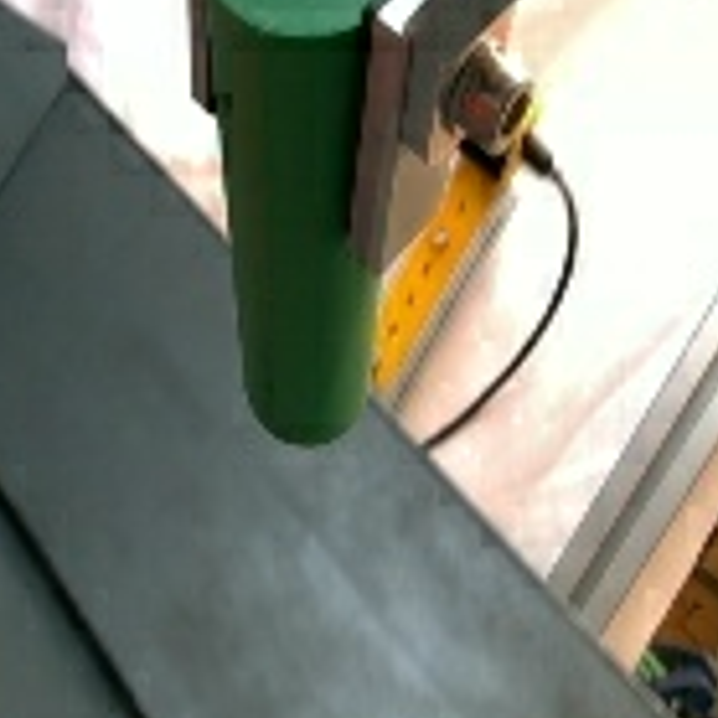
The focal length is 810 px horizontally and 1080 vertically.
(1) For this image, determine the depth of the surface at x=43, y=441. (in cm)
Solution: 46
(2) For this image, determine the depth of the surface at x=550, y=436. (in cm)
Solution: 57
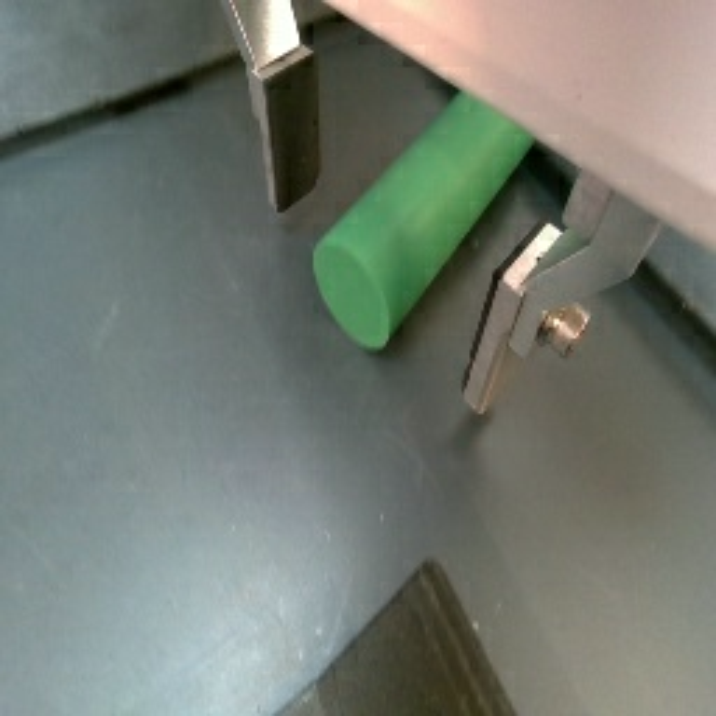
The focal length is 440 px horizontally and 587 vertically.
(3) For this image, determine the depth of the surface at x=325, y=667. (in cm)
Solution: 11
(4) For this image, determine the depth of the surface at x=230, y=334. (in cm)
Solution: 16
